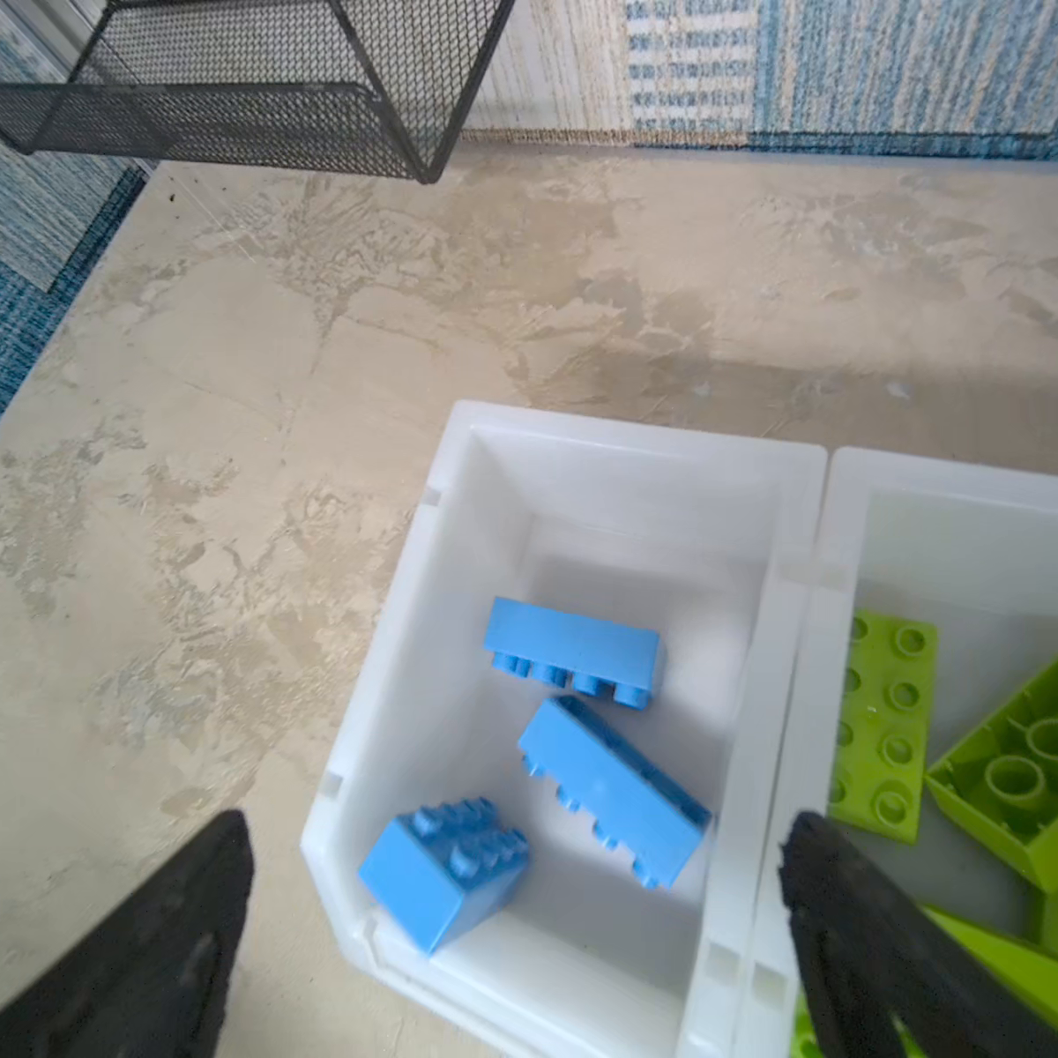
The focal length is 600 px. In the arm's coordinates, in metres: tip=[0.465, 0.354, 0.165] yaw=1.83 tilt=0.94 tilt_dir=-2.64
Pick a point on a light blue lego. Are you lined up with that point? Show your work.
Light blue lego: pixel (648, 817)
Where the gripper would land if lowered vertically: (618, 841)
Gap right in the image: about 0.010 m
Gap up in the image: about 0.006 m
Image right, in the arm's axes = (cos(yaw), sin(yaw)) = (cos(1.83), sin(1.83)) = (-0.256, 0.967)
Image up, in the arm's axes = (-sin(yaw), cos(yaw)) = (-0.967, -0.256)
Move = gap right * image right + gap up * image up = 0.010 * (-0.256, 0.967) + 0.006 * (-0.967, -0.256) = (-0.008, 0.008) m
New position = tip + move = (0.465, 0.354) + (-0.008, 0.008) = (0.457, 0.362) m
Length of the move = sqrt((-0.008)^2 + 0.008^2) = 0.011 m
Lined up (within 0.02 m)? 0.011 < 0.02, so yes
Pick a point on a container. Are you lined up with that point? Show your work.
Container: pixel (648, 526)
Where the gripper would land if lowered vertically: (618, 841)
Gap right in the image: about 0.019 m
Gap up in the image: about 0.099 m
Image right, in the arm's axes = (cos(yaw), sin(yaw)) = (cos(1.83), sin(1.83)) = (-0.256, 0.967)
Image up, in the arm's axes = (-sin(yaw), cos(yaw)) = (-0.967, -0.256)
Move = gap right * image right + gap up * image up = 0.019 * (-0.256, 0.967) + 0.099 * (-0.967, -0.256) = (-0.101, -0.007) m
New position = tip + move = (0.465, 0.354) + (-0.101, -0.007) = (0.364, 0.347) m
Length of the move = sqrt((-0.101)^2 + (-0.007)^2) = 0.101 m
Lined up (within 0.02 m)? 0.101 >= 0.02, so no
